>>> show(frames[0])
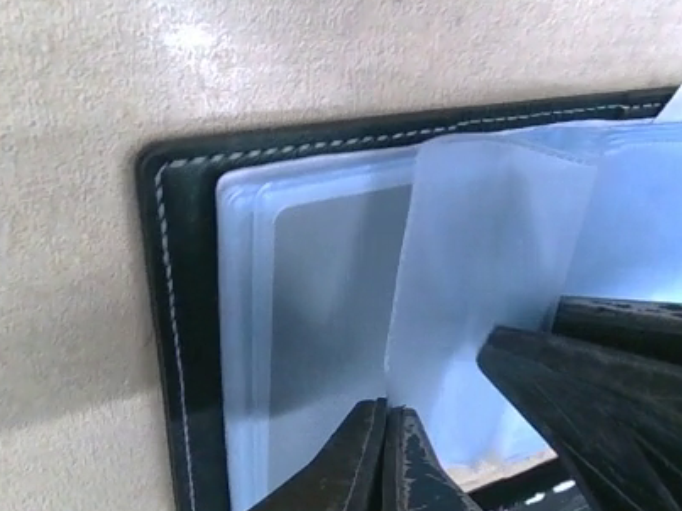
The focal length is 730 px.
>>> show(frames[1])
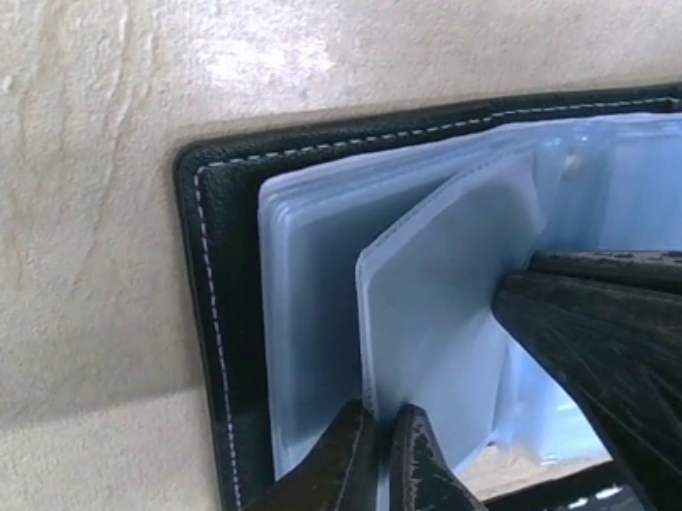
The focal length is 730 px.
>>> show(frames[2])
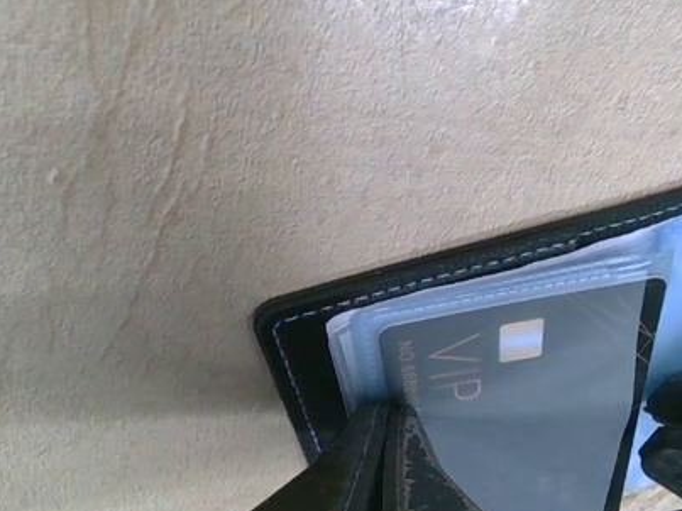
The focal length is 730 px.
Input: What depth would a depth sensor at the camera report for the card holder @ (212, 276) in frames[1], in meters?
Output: approximately 0.131 m
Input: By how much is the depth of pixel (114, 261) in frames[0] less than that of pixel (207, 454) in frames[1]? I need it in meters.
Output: 0.033 m
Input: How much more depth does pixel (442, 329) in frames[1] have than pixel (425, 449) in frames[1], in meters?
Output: approximately 0.034 m
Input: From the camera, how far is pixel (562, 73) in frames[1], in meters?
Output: approximately 0.140 m
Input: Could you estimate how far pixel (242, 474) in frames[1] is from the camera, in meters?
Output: approximately 0.161 m
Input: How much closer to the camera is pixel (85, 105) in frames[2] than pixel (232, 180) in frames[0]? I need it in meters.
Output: 0.030 m
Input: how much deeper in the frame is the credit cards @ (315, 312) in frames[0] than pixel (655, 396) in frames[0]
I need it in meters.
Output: approximately 0.027 m
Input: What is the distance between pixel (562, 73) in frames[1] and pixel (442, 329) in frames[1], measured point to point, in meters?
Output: approximately 0.056 m
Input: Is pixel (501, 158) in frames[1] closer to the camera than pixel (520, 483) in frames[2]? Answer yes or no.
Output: yes
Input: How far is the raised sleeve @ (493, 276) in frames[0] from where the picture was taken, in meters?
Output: approximately 0.152 m
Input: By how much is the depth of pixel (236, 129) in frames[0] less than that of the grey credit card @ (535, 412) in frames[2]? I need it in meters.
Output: 0.026 m
